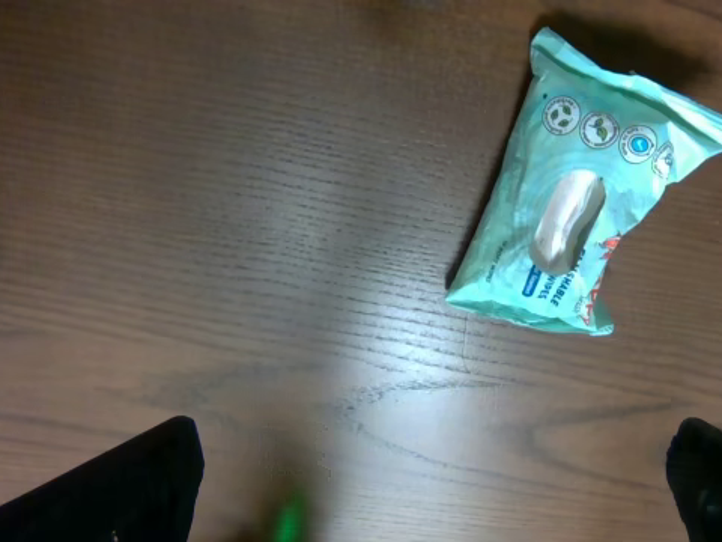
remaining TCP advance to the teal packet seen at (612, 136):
114 mm
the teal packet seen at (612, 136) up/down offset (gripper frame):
38 mm up
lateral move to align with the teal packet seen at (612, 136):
67 mm to the right
